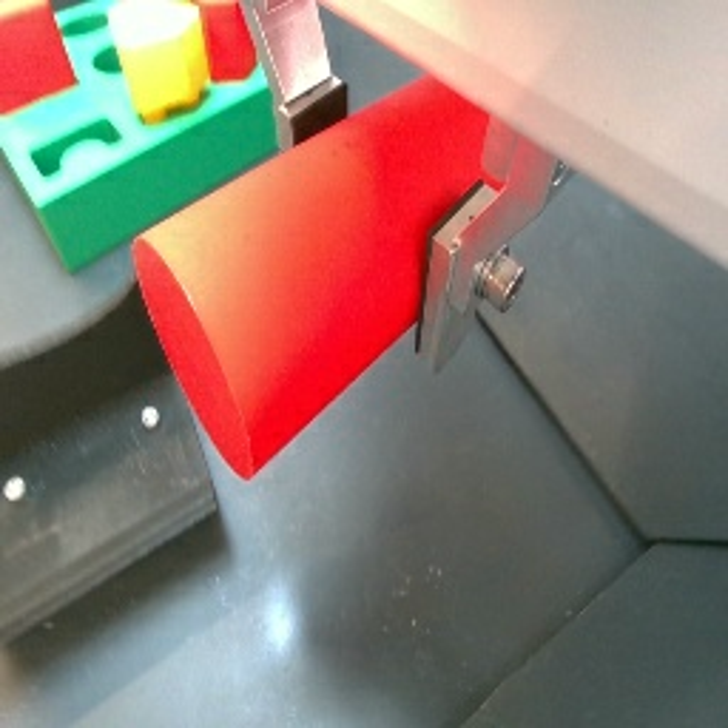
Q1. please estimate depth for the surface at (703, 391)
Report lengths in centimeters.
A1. about 23.3 centimeters

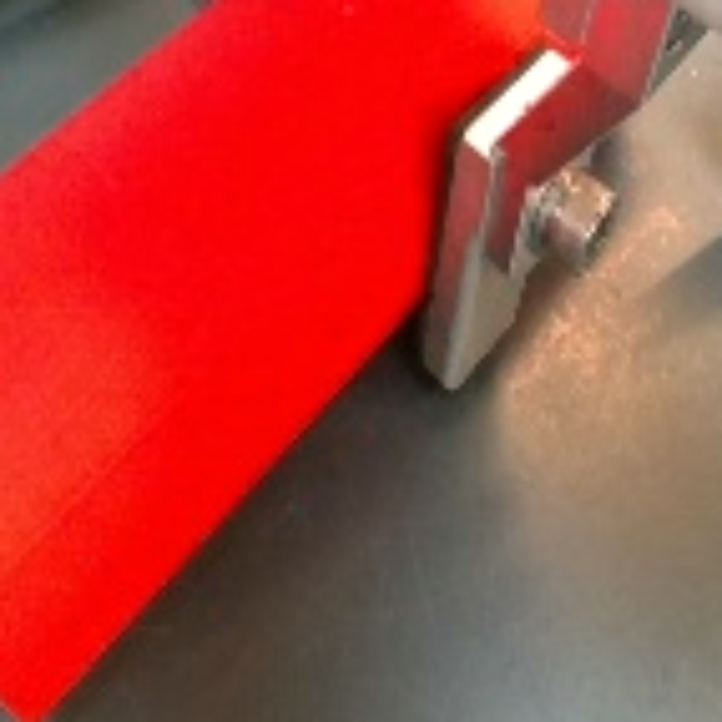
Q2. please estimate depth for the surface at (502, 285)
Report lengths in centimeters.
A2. about 13.4 centimeters

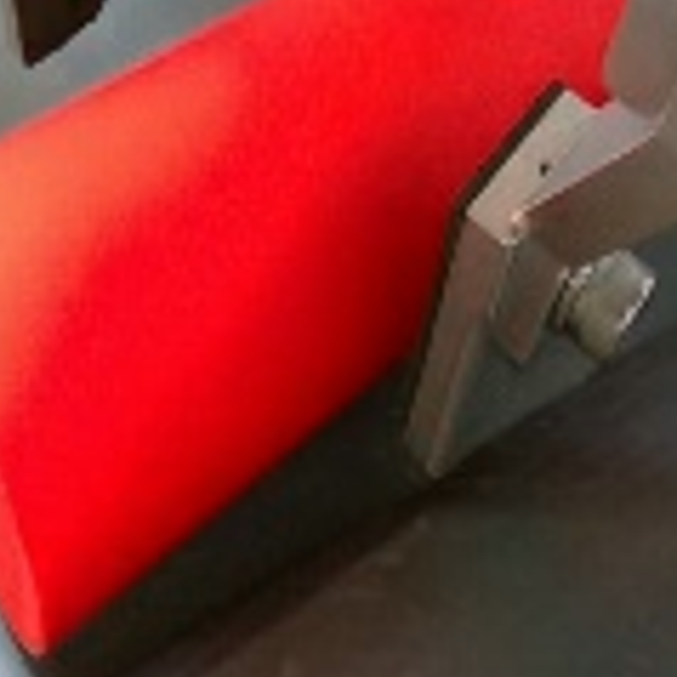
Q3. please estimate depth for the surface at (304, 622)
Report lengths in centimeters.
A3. about 11.9 centimeters

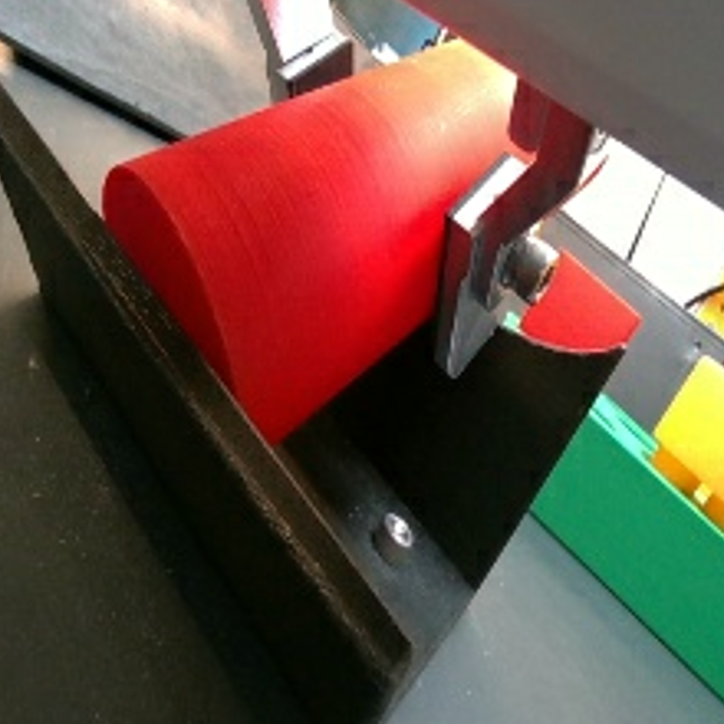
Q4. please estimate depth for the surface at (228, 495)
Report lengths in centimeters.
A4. about 7.7 centimeters

